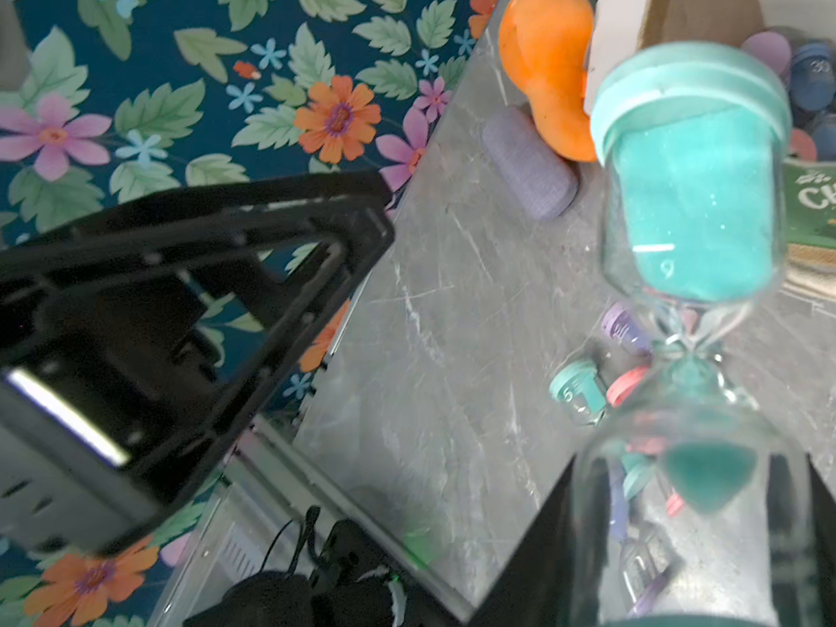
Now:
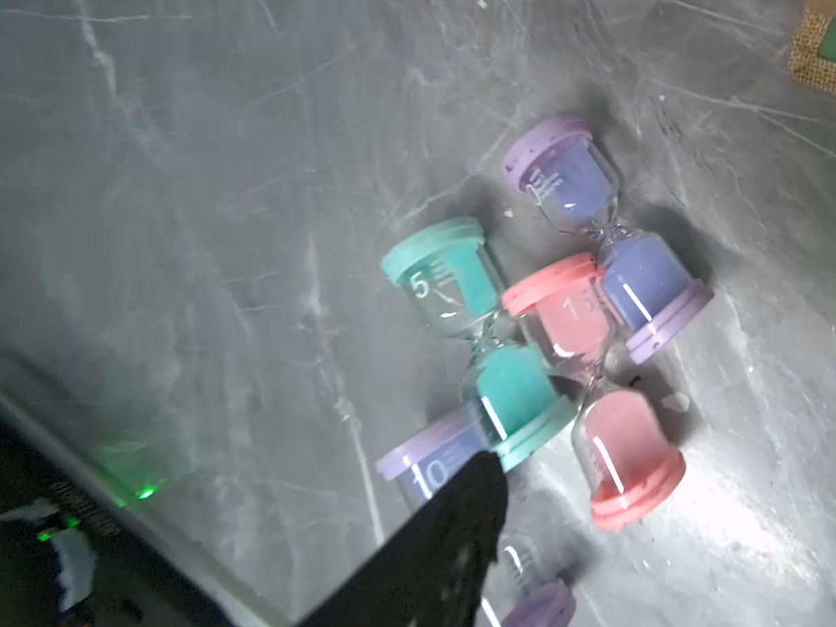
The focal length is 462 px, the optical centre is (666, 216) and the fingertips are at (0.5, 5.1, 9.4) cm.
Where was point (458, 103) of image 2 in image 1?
[579, 301]
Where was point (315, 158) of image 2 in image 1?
[512, 345]
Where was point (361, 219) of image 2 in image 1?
[535, 373]
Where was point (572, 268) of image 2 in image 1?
[639, 373]
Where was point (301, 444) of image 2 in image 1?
[508, 513]
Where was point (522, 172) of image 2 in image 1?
[610, 327]
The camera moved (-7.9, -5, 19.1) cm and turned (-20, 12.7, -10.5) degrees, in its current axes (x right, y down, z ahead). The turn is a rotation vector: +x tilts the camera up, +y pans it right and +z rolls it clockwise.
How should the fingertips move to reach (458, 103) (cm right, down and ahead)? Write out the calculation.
In image 1: (579, 301)
Lens distortion: small
With the camera's turn undone = (579, 301) rotated by (20, -12.7, 10.5) degrees = (465, 110)
Disparity in x = 465 - 458 = 7 px, too small to triangulate
Depth ≈ 24.3 cm
Right of the camera ≈ -11.0 cm
Down from the camera ≈ -5.5 cm
Offset = (right, down, depth) - fingertips = (-11.0, -5.5, 24.3) - (0.5, 5.1, 9.4) = (-11.5, -10.6, 14.9) cm
Would closing now pinch that exact spot? no
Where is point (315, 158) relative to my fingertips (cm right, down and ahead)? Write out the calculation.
In image 1: (512, 345)
Lens distortion: small
With the camera's turn undone = (512, 345) rotated by (20, -12.7, 10.5) degrees = (384, 143)
Disparity in x = 384 - 315 = 69 px
Pixels from centre = 384 - 666 = -282 px
Depth = (focal length * move right - pixels from centre * move ahead) / disparity = (462 * (-7.9) - (-282) * 19.1) / 69 = (-3649.8 - (-5386.2)) / 69 = 1736.4 / 69 = 25.2 cm
Right of the camera ≈ -19.3 cm
Down from the camera ≈ -3.0 cm
Offset = (right, down, depth) - fingertips = (-19.3, -3.0, 25.2) - (0.5, 5.1, 9.4) = (-19.8, -8.1, 15.8) cm
Would closing now pinch that exact spot? no
